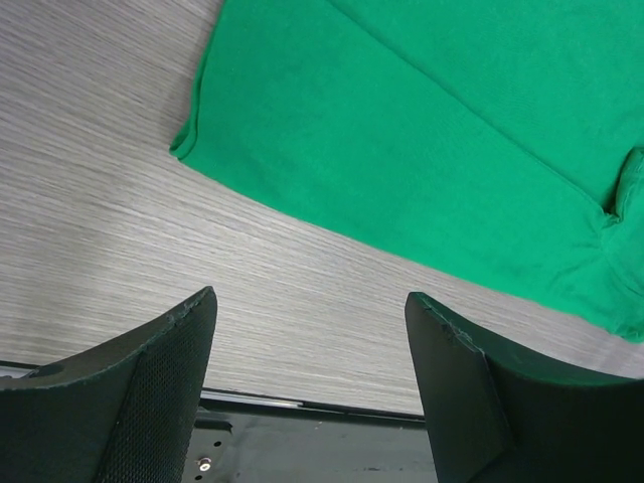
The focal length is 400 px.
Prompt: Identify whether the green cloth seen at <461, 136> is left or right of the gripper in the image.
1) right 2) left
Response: 1

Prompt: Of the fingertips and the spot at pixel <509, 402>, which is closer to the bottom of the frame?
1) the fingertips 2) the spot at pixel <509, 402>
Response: 2

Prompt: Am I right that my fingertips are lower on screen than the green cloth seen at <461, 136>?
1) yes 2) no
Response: 1

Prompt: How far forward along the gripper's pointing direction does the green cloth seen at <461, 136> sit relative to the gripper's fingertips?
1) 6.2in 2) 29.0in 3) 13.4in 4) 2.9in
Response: 1

